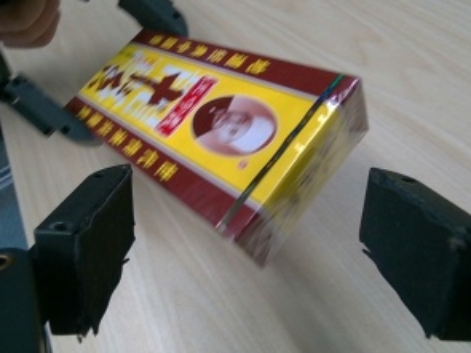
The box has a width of 0.06 m.
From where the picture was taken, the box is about 0.11 m away.
